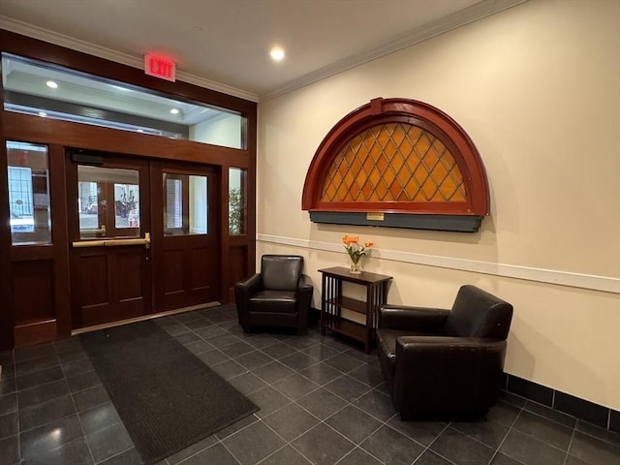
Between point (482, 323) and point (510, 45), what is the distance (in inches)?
86.1

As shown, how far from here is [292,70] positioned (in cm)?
399

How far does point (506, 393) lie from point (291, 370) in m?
1.82

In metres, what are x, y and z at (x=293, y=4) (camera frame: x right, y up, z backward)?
(-0.14, 1.94, -2.69)

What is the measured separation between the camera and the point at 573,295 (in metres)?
2.29

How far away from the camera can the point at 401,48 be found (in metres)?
3.21

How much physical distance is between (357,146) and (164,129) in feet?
8.67

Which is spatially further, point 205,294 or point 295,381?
point 205,294

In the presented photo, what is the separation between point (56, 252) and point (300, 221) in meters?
2.80

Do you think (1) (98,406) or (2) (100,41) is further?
(2) (100,41)

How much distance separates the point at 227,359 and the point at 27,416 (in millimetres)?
1464

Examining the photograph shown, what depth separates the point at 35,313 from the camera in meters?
3.37

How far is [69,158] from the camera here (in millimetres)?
3529

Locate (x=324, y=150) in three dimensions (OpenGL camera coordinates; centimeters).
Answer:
(17, 101, -391)

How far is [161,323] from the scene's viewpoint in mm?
4031

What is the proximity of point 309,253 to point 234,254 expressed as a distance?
132cm

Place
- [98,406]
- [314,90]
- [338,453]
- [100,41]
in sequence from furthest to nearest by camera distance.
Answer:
[314,90] > [100,41] > [98,406] > [338,453]

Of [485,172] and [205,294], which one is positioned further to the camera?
[205,294]

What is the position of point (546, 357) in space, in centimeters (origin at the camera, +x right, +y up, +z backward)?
(181, -96, -242)

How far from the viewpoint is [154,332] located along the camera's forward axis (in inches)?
146

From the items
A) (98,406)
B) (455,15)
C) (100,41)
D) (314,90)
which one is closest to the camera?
(98,406)

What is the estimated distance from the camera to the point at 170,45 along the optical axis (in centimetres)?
340

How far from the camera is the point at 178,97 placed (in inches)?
163
